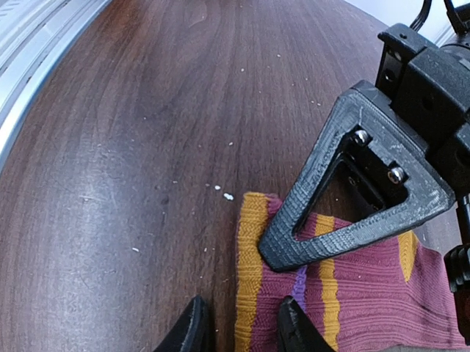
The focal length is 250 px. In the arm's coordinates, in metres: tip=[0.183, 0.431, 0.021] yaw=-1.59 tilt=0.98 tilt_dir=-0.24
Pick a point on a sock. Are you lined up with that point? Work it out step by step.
Sock: pixel (380, 296)
Spot straight below the gripper: (241, 307)
Offset right in the image: about 0.083 m
Offset up in the image: about -0.002 m
Image right, in the arm's axes = (cos(yaw), sin(yaw)) = (cos(-1.59), sin(-1.59)) = (-0.019, -1.000)
Image up, in the arm's axes = (-sin(yaw), cos(yaw)) = (1.000, -0.019)
Move = offset right * image right + offset up * image up = 0.083 * (-0.019, -1.000) + (-0.002) * (1.000, -0.019) = (-0.004, -0.083) m
Target = tip + move = (0.183, 0.431) + (-0.004, -0.083) = (0.179, 0.348) m
Length of the move = sqrt((-0.004)^2 + (-0.083)^2) = 0.083 m
Lined up (within 0.02 m)? 0.083 >= 0.02, so no
